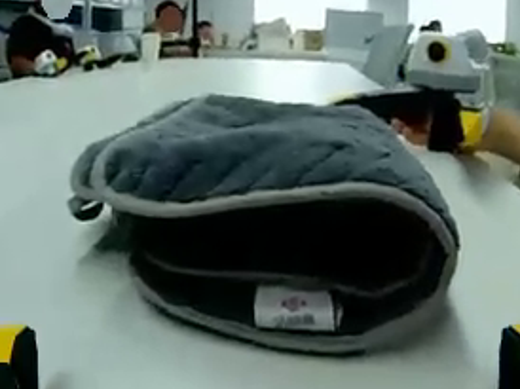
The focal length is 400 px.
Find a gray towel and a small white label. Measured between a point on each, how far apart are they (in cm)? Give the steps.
Gray towel: pixel (247, 200), depth ~ 14.2 cm
Small white label: pixel (281, 308), depth ~ 14.9 cm
Difference across the image ~ 4.5 cm
Depth difference = 14.9 - 14.2 = 0.7 cm
Total distance = sqrt(difference across the image**2 + depth difference**2) = sqrt(4.5**2 + 0.7**2) = 4.6 cm
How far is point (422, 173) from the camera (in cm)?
14.8
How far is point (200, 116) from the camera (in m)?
0.271
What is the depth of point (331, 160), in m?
0.144
